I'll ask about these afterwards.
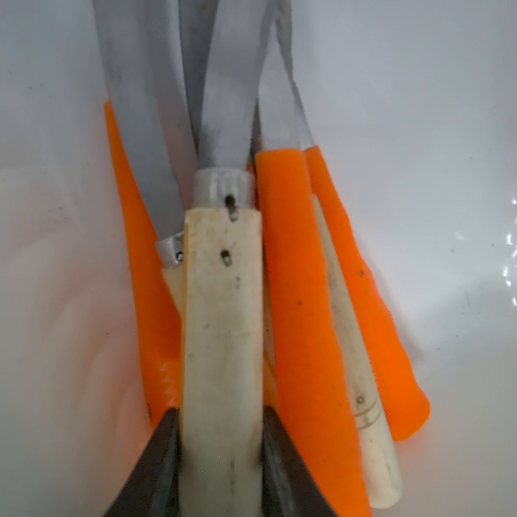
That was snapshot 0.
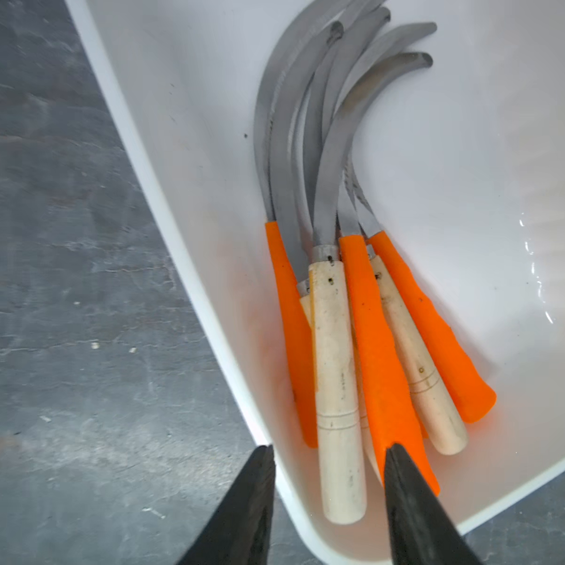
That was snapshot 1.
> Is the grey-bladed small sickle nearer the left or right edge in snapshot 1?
right
